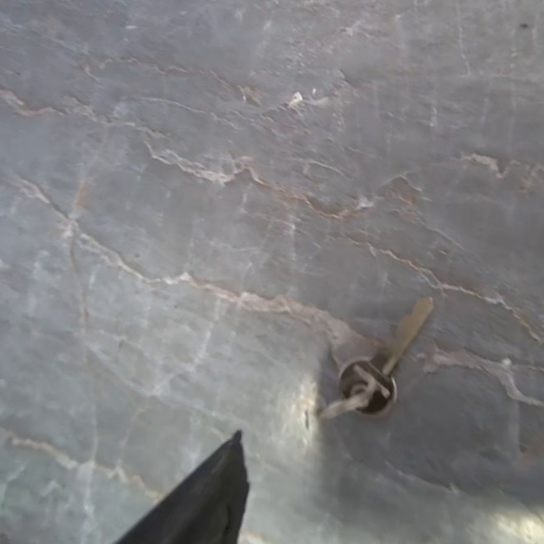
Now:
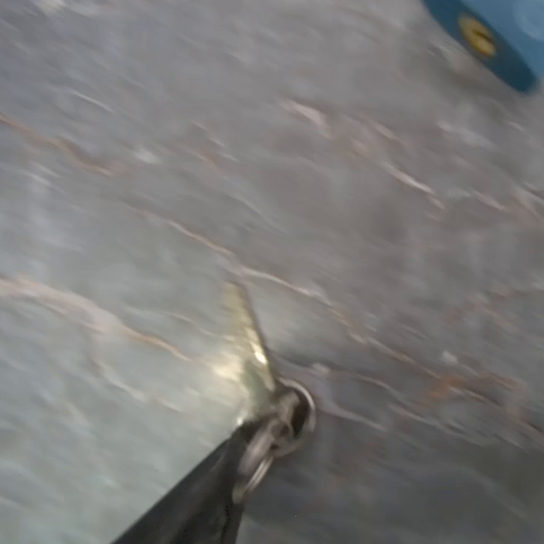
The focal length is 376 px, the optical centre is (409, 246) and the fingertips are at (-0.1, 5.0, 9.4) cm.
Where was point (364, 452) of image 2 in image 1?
out of view
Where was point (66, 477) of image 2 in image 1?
[314, 451]
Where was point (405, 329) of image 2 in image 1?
out of view
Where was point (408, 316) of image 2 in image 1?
out of view
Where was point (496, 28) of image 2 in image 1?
out of view
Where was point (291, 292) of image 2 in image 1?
[479, 301]
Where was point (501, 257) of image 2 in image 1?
out of view
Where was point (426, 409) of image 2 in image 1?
out of view
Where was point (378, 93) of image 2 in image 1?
[539, 140]
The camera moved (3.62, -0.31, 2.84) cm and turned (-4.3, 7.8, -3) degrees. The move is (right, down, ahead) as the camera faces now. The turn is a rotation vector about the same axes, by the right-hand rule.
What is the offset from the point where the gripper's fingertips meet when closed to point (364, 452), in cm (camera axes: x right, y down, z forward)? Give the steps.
Same point in image 1: out of view, so can't triangulate
Depth by eye ~ 9.9 cm
Right of the camera ~ -1.2 cm
Down from the camera ~ 5.1 cm
Offset = (right, down, depth) - fingertips = (-1.2, 5.1, 9.9) - (-0.1, 5.0, 9.4) = (-1.1, 0.1, 0.5) cm
Would closing now pinch that exact spot? yes
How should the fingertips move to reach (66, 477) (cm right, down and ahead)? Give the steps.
Same point in image 1: (314, 451)
Lens distortion: small
Without the rotation = (314, 451) rotated by (4.3, -7.8, 3) degrees = (252, 418)
Parallax in x = 252 - 66 = 186 px
Pixels from centre = 252 - 409 = -157 px
Depth = (focal length * move right - pixels from centre * move ahead) / parallax = (376 * 3.62 - (-157) * 2.84) / 186 = (1361.12 - (-445.88)) / 186 = 1807 / 186 = 9.7 cm
Right of the camera ~ -8.9 cm
Down from the camera ~ 5.6 cm
Offset = (right, down, depth) - fingertips = (-8.9, 5.6, 9.7) - (-0.1, 5.0, 9.4) = (-8.8, 0.6, 0.3) cm
Would closing now pinch that exact spot? no
